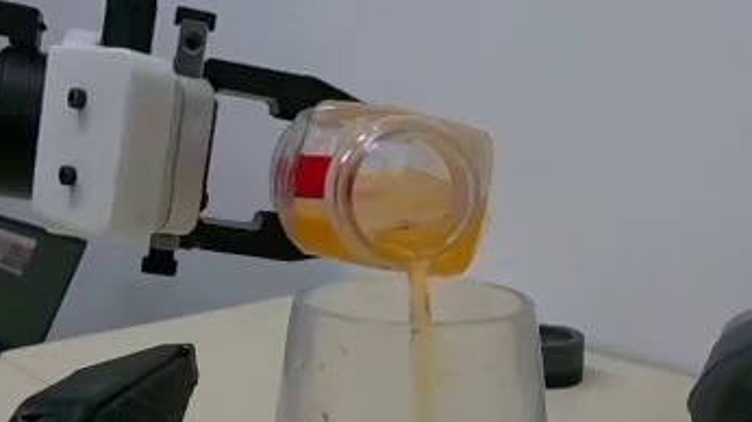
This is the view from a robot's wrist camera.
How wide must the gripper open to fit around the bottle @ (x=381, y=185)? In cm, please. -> 4.1 cm or so.
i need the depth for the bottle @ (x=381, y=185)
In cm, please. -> Approximately 21.7 cm.
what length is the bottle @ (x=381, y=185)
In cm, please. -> 6.0 cm end to end.
